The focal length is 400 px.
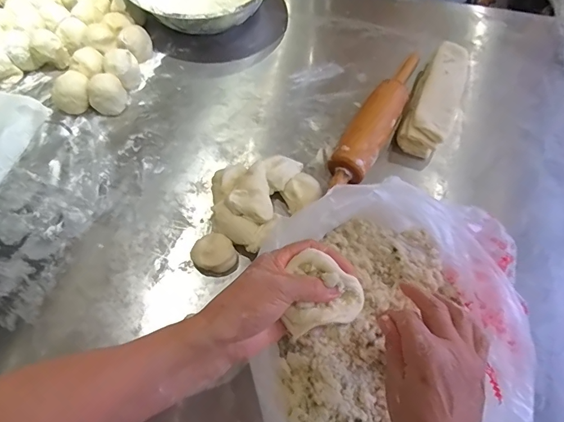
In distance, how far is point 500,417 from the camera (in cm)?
39.0

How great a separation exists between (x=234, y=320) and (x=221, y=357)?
3.6cm

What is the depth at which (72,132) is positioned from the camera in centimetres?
59.4

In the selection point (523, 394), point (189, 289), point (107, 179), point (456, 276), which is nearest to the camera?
point (523, 394)

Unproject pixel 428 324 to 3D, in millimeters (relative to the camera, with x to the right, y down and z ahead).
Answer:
(125, 97, 357)

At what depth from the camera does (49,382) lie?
0.997ft

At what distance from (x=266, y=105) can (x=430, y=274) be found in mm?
342

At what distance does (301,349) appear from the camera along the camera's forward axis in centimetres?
43.3

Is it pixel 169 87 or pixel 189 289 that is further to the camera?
pixel 169 87

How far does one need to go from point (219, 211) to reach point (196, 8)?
391mm

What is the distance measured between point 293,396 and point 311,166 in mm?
311

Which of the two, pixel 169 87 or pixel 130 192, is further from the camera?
pixel 169 87

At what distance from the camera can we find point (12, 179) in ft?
1.800

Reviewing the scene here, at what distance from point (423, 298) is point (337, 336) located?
0.117 m

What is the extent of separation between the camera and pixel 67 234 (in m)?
0.515

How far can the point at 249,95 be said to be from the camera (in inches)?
25.23

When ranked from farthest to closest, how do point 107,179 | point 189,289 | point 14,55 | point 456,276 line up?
point 14,55, point 107,179, point 189,289, point 456,276

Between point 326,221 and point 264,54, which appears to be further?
point 264,54

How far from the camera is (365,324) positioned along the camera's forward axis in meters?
0.452

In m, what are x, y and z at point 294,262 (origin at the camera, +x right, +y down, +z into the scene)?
(0.011, 0.048, 0.377)

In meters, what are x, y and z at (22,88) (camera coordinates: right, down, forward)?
(-0.431, -0.203, 0.640)

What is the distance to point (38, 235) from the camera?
20.06 inches

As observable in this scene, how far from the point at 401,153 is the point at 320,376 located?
34.5 centimetres
